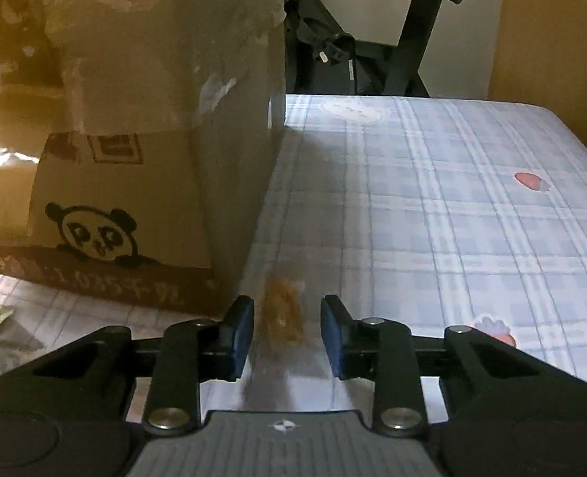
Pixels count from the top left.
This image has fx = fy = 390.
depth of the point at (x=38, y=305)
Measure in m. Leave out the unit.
0.184
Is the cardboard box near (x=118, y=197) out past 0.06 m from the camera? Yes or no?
yes
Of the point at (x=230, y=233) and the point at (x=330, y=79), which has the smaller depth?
point at (x=230, y=233)
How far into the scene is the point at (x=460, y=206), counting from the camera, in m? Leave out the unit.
0.243
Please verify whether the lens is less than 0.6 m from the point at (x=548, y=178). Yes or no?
yes
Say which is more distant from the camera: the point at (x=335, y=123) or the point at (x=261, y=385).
point at (x=335, y=123)
